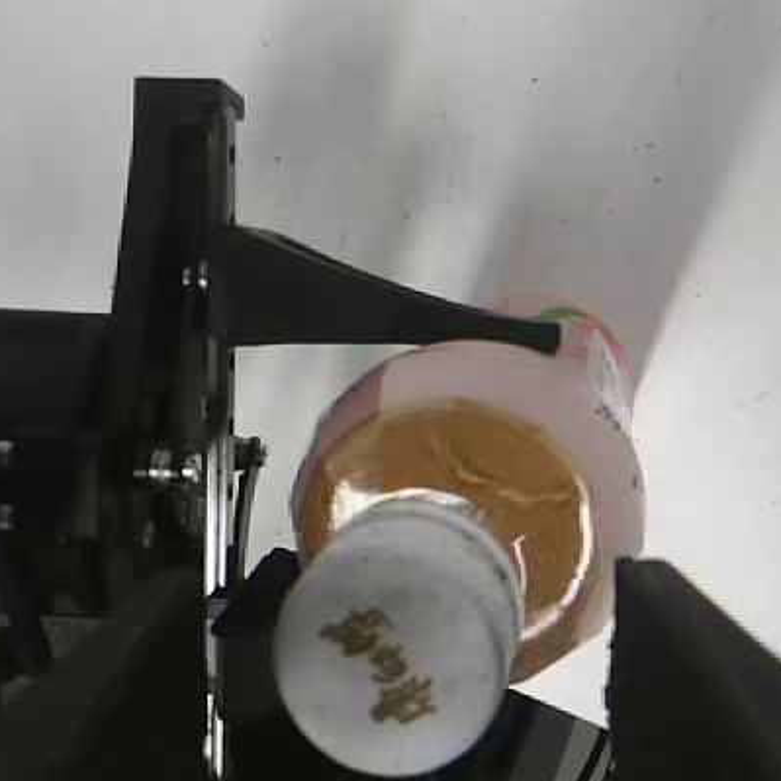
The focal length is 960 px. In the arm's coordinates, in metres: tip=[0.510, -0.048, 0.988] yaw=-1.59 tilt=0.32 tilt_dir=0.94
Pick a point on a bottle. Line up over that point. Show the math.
Bottle: pixel (572, 419)
Spot straight below the gripper: (410, 635)
Gap right in the picture ≈ 0.016 m
Gap up in the picture ≈ 0.018 m
Picture right, in the arm's axes = (cos(yaw), sin(yaw)) = (cos(-1.59), sin(-1.59)) = (-0.019, -1.000)
Picture up, in the arm's axes = (-sin(yaw), cos(yaw)) = (1.000, -0.019)
Move = gap right × picture right + gap up × picture up = 0.016 × (-0.019, -1.000) + 0.018 × (1.000, -0.019) = (0.018, -0.016) m
Target = tip + move = (0.510, -0.048) + (0.018, -0.016) = (0.528, -0.064) m
Distance to move = √(0.018² + (-0.016)²) = 0.024 m
Already lined up (within 0.02 m)? 0.024 ≥ 0.02, so no
